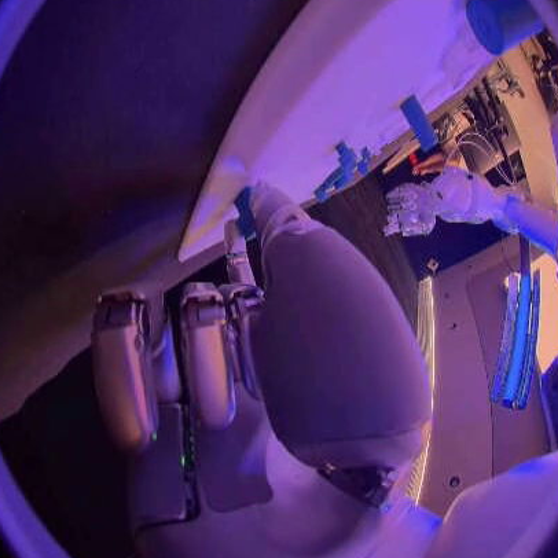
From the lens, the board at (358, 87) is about 0.06 metres away.
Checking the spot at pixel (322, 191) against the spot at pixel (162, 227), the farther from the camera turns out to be the spot at pixel (322, 191).
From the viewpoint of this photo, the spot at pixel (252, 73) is 0.05 metres away.
